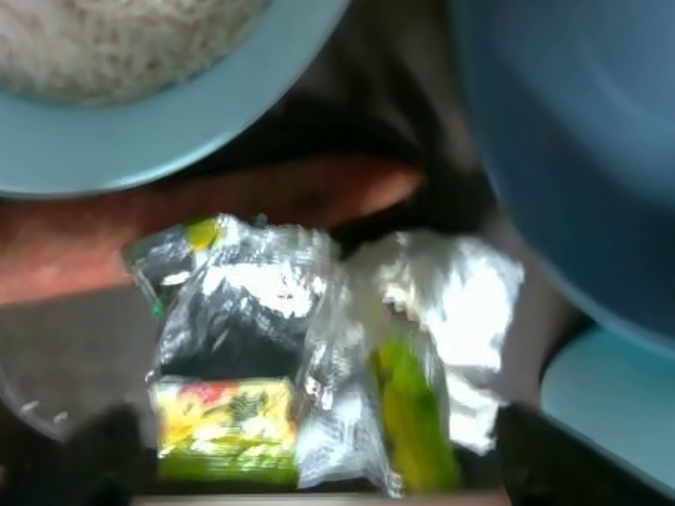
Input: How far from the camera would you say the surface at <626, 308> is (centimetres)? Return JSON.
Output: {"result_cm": 11.3}
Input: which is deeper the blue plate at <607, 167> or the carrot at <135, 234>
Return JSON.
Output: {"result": "blue plate"}
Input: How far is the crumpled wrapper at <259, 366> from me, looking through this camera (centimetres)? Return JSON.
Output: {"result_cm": 10.1}
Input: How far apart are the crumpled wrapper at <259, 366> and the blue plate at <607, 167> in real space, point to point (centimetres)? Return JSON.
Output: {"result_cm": 11.0}
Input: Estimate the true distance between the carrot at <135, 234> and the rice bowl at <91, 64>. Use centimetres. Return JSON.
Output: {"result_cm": 4.0}
